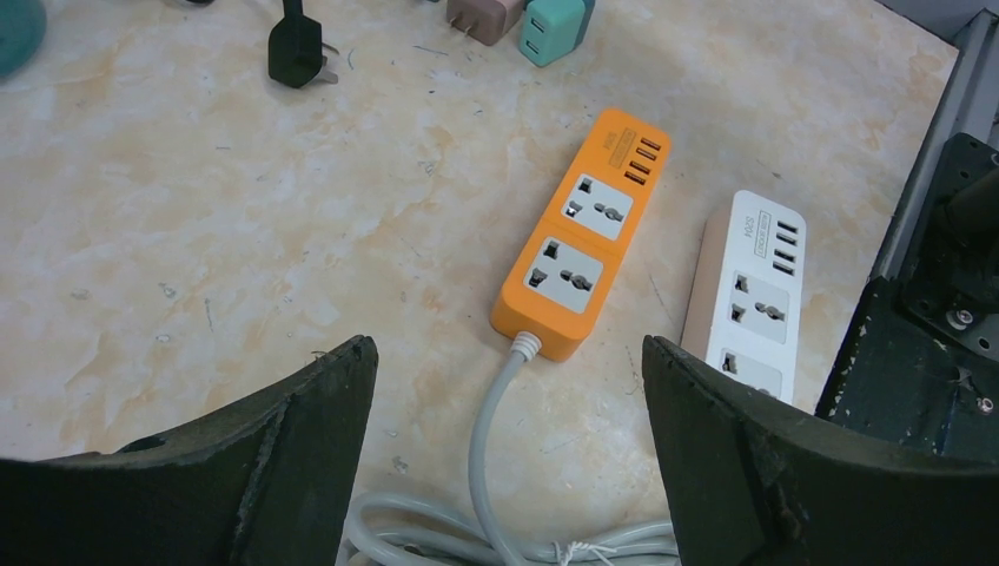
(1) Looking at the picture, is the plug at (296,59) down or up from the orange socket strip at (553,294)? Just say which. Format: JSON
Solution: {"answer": "up"}
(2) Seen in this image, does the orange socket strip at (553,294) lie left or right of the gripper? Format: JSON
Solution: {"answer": "right"}
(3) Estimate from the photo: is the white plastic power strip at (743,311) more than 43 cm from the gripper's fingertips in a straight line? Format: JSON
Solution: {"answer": false}
